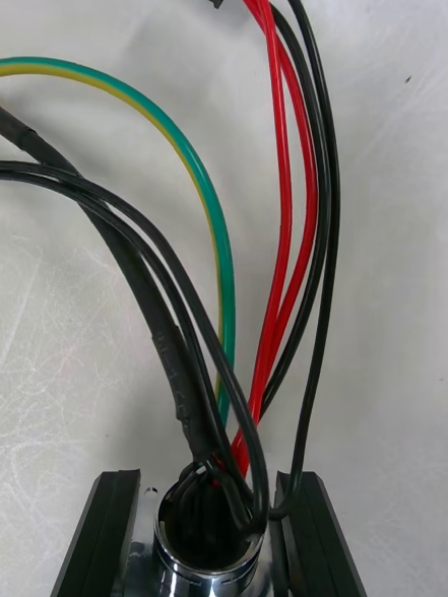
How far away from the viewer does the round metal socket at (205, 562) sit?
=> 80 millimetres
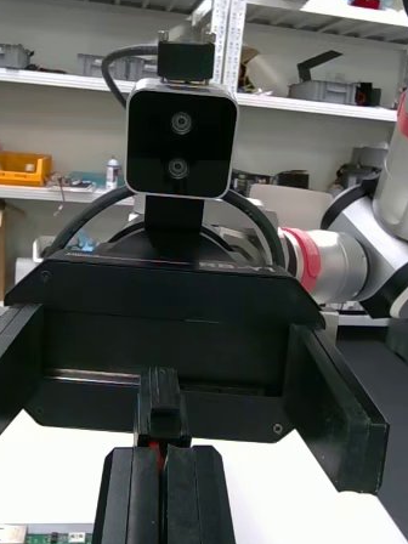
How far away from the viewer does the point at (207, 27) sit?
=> 2558 millimetres
